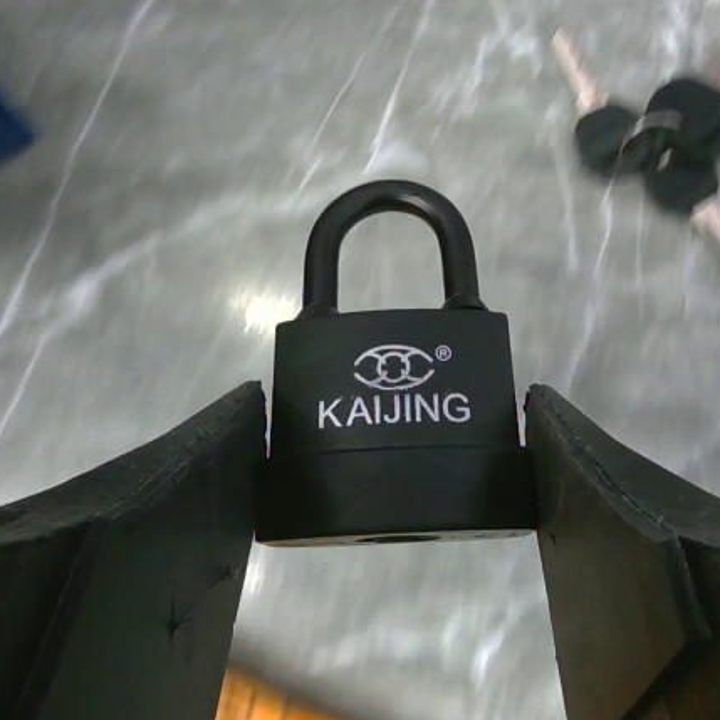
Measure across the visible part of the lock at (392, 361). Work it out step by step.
Actual size ~ 4.8 cm
Opposite edges: (276, 364), (511, 358)
Size in pixels = sqrt((511 - 276)**2 + (364 - 358)**2) = 235 px
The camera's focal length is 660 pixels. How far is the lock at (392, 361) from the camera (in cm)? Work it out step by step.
Depth = focal length * actual size / size in pixels = 660 * 4.8 / 235 = 13.5 cm
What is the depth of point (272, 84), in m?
0.272
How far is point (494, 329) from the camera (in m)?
0.136
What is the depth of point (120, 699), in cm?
7.9
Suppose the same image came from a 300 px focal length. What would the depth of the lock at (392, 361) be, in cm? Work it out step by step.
Depth = focal length * actual size / size in pixels = 300 * 4.8 / 235 = 6.1 cm
